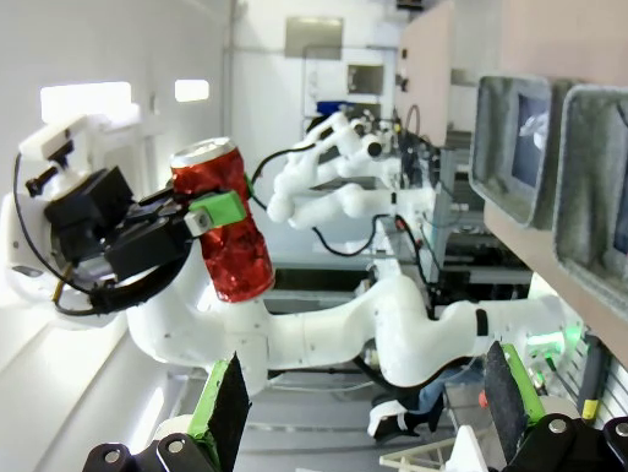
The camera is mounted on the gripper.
<question>Find which of pixel <38, 389> and pixel <25, 293> lies farther from the camera.</question>
<answer>pixel <38, 389></answer>
<question>If you measured from the camera, would pixel <493, 41> or pixel <124, 244> be closer?</question>
<answer>pixel <124, 244></answer>
<question>Along the viewing direction, how far away is pixel <527, 37>?</question>
<answer>around 2.3 feet</answer>
<question>Would pixel <145, 121> be more than 7.3 feet from the camera in this shot? Write 1 for yes and 0 for no.</question>
<answer>1</answer>
<question>Based on this photo, what's the distance between pixel <124, 244> and pixel <25, 293>?</question>
<answer>around 0.5 feet</answer>
<question>what is distance of pixel <120, 104> to the camera</question>
<answer>around 9.1 feet</answer>
